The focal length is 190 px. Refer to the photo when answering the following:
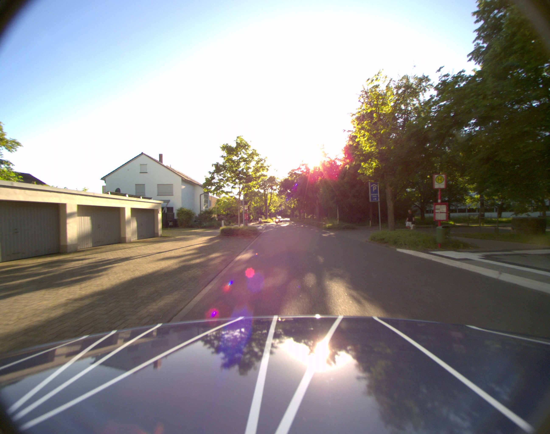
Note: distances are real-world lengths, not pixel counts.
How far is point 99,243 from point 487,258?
15.9 m

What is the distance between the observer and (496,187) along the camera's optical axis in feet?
37.1

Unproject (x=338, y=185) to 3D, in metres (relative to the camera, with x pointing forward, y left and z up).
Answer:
(21.15, -6.82, 3.66)

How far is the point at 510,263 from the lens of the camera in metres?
6.06

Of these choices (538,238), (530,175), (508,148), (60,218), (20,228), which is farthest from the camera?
(538,238)

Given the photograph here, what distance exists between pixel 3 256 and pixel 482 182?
778 inches

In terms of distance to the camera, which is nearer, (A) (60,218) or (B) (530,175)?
(A) (60,218)

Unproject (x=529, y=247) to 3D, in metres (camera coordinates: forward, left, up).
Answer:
(8.32, -10.89, -1.23)

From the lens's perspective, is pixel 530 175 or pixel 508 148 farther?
pixel 530 175

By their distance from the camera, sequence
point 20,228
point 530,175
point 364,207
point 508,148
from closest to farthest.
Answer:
point 20,228 → point 508,148 → point 530,175 → point 364,207

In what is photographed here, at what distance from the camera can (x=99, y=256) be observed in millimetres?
7682

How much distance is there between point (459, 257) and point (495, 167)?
6361 millimetres

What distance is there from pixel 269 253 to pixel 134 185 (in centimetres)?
2385

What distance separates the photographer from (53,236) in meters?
7.27

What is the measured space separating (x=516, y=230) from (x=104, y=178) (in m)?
38.0

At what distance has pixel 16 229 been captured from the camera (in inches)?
246

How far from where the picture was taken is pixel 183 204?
24.8m

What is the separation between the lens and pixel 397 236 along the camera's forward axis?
35.1 ft

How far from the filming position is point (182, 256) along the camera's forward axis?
26.9 ft

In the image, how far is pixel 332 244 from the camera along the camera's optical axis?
38.0 feet

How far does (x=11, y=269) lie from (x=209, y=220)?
22588 mm

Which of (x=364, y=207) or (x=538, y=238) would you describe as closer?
(x=538, y=238)

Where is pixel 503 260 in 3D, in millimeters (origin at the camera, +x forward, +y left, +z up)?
(6421, -7567, -1380)
